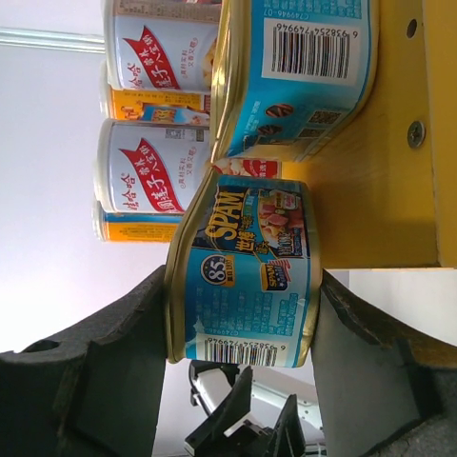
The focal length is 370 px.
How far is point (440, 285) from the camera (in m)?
0.604
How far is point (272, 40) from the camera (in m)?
0.121
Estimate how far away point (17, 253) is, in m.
0.890
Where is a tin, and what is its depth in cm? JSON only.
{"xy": [150, 166], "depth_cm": 23.8}
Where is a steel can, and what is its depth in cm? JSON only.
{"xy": [244, 276], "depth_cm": 11.8}
